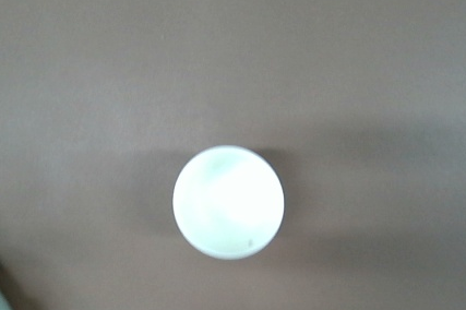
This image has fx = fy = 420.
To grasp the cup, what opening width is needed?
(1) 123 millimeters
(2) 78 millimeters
(2) 78 millimeters

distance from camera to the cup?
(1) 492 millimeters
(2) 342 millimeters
(2) 342 millimeters

